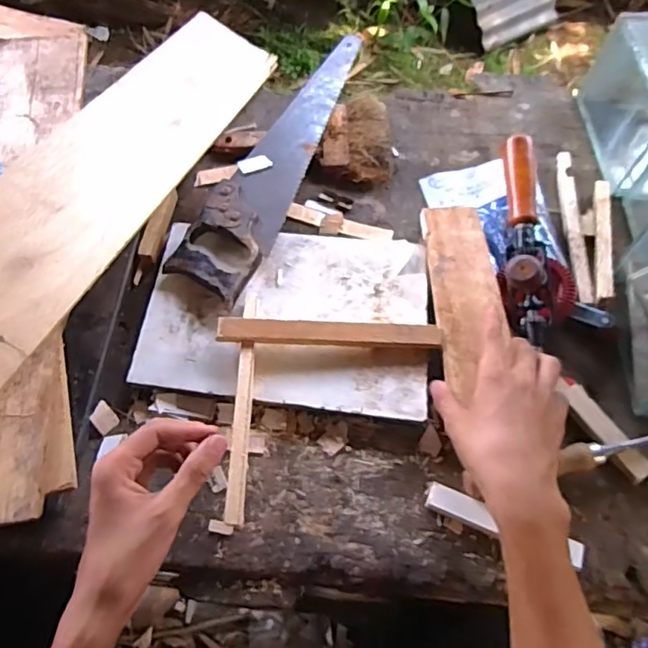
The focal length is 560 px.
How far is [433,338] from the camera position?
547mm

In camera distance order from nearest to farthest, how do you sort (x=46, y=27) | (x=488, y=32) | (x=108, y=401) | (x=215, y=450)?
(x=215, y=450) → (x=108, y=401) → (x=46, y=27) → (x=488, y=32)

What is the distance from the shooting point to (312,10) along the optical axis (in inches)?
89.36

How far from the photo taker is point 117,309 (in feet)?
1.88

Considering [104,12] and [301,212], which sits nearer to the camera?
[301,212]

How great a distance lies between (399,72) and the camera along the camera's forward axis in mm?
2077

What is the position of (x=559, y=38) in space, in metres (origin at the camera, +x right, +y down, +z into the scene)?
(0.918, -1.125, 2.183)

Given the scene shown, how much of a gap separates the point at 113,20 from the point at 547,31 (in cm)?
177.0

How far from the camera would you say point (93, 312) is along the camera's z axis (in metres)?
0.56

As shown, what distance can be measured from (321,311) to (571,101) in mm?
475

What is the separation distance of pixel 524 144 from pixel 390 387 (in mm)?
304

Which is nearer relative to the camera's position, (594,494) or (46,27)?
(594,494)

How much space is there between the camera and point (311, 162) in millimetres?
654

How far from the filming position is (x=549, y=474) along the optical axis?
0.43 m

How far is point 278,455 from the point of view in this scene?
1.752ft

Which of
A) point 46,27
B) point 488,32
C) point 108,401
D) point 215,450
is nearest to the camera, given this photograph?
point 215,450

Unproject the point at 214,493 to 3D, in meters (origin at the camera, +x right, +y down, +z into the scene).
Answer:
(-0.099, 0.148, 0.515)

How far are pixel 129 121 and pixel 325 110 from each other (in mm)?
246

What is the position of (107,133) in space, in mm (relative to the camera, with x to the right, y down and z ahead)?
(-231, -203, 564)

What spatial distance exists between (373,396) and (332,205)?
240 millimetres

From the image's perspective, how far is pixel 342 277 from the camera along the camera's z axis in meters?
0.59

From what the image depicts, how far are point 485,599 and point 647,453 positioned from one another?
0.649 feet

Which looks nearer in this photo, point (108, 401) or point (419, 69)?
point (108, 401)
